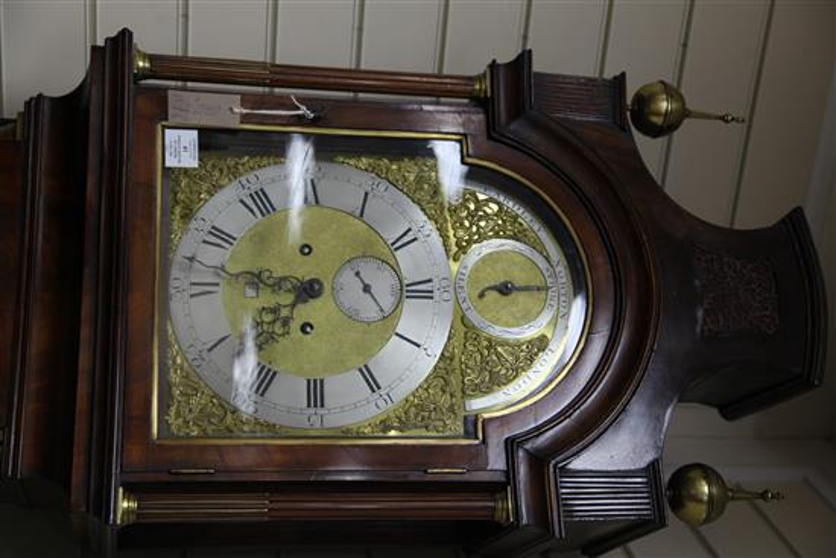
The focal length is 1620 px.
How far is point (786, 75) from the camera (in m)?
2.051
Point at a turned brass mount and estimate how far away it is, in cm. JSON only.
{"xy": [666, 110], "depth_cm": 170.3}
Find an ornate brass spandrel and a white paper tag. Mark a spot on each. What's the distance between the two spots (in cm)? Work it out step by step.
Ornate brass spandrel: at (204, 405), depth ≈ 154.4 cm
White paper tag: at (204, 108), depth ≈ 159.8 cm
Difference in the image plane ≈ 28.8 cm
Depth difference = 159.8 − 154.4 = 5.4 cm
Straight-line distance = √(difference in the image plane² + depth difference²) = √(28.8² + 5.4²) = 29.3 cm
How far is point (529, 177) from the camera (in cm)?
166.0
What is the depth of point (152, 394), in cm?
153.2
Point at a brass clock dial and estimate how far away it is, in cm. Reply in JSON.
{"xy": [362, 291], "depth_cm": 160.3}
